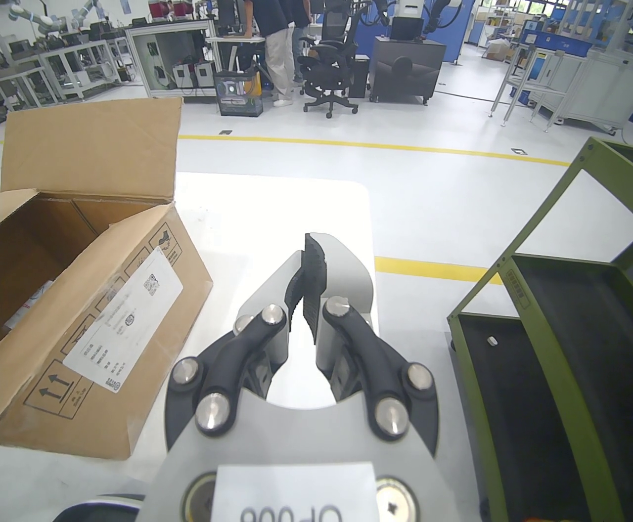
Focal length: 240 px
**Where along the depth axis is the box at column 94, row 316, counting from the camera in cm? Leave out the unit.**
19

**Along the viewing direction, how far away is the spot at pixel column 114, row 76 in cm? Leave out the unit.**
384

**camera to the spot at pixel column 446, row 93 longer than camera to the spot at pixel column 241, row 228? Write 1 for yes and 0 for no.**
1

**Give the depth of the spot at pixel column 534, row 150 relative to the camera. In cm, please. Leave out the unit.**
201

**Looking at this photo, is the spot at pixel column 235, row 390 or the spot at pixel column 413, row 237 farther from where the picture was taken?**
spot at pixel column 413, row 237

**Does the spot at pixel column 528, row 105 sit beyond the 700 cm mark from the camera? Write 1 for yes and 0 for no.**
0

